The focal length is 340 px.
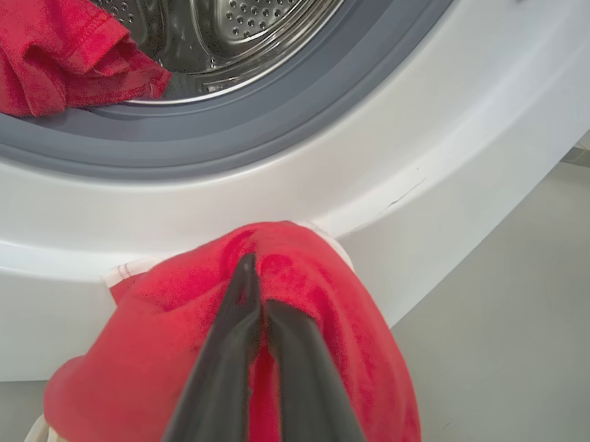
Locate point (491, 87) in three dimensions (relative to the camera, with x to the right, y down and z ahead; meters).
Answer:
(0.112, -0.077, 0.203)

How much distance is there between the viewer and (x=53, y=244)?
0.757 feet

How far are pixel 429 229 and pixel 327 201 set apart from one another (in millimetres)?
82

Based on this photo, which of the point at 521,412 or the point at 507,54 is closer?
the point at 507,54

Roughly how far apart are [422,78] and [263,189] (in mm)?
118

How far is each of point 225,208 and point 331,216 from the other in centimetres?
7.9

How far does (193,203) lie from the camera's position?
237mm

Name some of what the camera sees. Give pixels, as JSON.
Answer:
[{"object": "perforated steel drum", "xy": [249, 10]}]

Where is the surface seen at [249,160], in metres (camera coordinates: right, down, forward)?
(-0.031, -0.041, 0.225)

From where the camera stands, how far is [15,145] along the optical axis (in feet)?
0.629

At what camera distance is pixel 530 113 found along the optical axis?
21.3cm

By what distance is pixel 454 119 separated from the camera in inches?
8.50

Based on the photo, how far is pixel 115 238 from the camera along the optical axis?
0.785ft

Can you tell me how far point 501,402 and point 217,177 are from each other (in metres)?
0.614

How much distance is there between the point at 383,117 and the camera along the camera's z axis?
0.697ft

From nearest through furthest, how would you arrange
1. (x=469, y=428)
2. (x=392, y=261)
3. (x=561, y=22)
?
1. (x=561, y=22)
2. (x=392, y=261)
3. (x=469, y=428)

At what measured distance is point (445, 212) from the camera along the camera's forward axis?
0.253m

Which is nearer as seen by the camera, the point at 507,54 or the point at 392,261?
the point at 507,54
